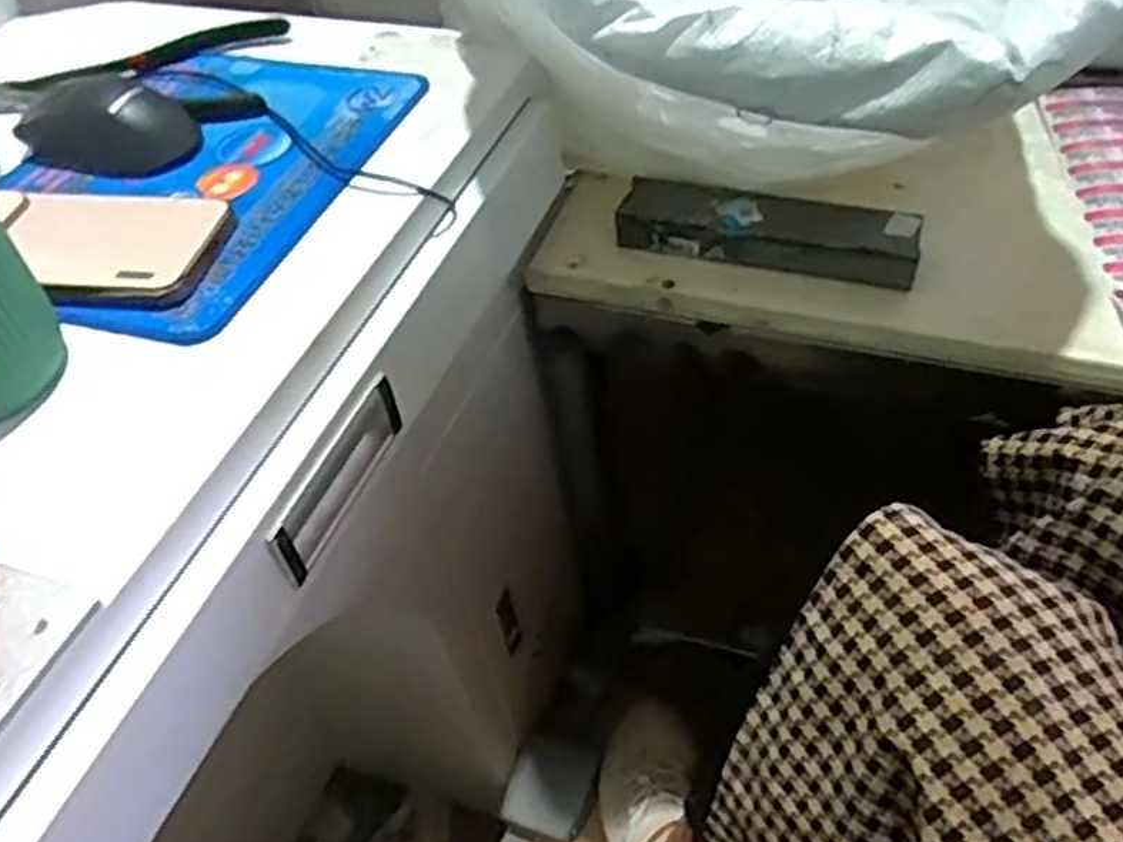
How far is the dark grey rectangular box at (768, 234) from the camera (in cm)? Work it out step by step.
Endpoints: (615, 212), (918, 255)
Physical size ≈ 20.7 cm
Size in pixels = √((918 - 615)² + (255 - 212)²) = 306 px
Focal length ≈ 940 px
Distance from the camera = focal length · physical size / size in pixels = 940 · 20.7 / 306 = 63.6 cm
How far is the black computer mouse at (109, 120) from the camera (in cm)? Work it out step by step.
Endpoints: (22, 113), (201, 148)
Physical size ≈ 10.9 cm
Size in pixels = √((201 - 22)² + (148 - 113)²) = 182 px
Distance from the camera = focal length · physical size / size in pixels = 940 · 10.9 / 182 = 56.3 cm
